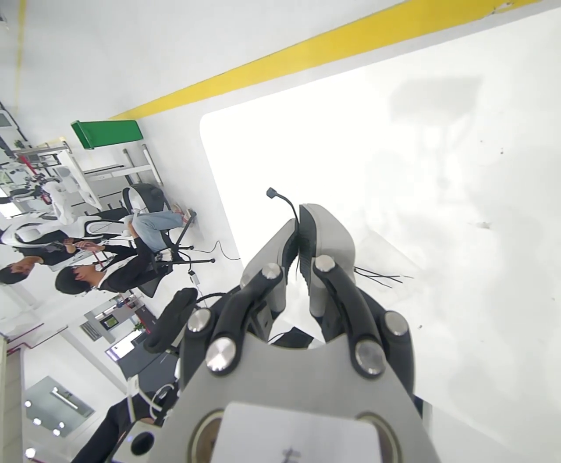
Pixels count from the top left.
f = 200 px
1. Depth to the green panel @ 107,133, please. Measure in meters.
Roughly 1.906 m.
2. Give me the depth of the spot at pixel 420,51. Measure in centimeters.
Roughly 18.8 cm.
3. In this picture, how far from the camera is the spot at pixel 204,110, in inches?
Roughly 55.2 in.
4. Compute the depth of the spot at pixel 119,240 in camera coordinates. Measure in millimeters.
Roughly 2346 mm.
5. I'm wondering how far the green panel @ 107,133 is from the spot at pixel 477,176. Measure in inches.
Roughly 108.9 in.
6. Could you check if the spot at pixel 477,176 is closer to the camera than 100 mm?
No.
